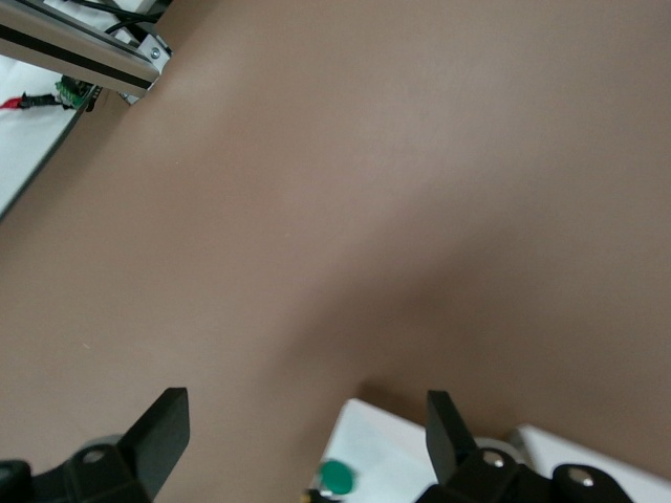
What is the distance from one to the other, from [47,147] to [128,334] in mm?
256

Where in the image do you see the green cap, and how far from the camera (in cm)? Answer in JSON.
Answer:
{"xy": [336, 478], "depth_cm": 40.4}

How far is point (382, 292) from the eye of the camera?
0.451m

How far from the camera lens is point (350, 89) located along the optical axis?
0.423m

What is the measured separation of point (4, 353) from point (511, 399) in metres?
0.672

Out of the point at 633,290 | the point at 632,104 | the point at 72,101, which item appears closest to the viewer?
the point at 632,104

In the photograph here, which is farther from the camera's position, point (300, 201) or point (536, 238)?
point (300, 201)

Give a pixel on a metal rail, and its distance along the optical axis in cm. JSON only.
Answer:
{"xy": [85, 52], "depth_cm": 36.2}

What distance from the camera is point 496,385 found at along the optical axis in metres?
0.442

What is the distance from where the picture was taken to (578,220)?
1.314ft

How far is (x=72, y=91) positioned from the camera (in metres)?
0.471

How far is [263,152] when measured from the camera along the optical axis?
1.484 ft

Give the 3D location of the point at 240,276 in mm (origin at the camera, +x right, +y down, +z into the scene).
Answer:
(-115, 27, 481)

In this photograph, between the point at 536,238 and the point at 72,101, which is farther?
the point at 72,101

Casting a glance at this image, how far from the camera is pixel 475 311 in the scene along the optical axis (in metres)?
0.434

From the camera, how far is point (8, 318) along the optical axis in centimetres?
55.7

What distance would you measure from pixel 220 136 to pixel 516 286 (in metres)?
0.362

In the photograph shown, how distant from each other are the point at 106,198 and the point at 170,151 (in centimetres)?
10.7

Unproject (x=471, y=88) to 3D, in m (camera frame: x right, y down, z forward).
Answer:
(0.132, -0.164, 0.401)
